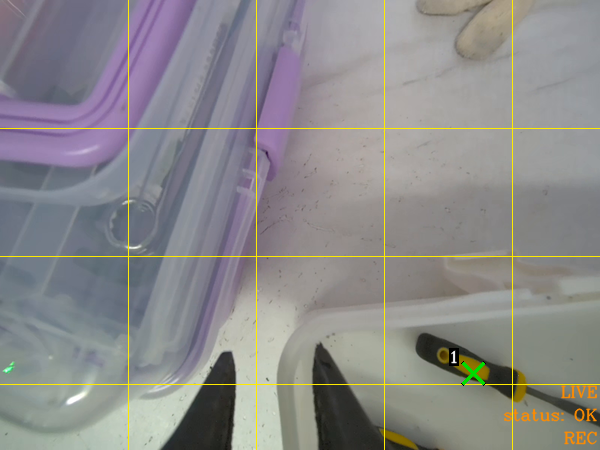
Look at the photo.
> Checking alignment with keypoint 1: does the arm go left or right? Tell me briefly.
Right, that's it.
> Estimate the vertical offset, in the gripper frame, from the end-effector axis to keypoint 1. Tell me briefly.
Estimate: 6 centimeters down.
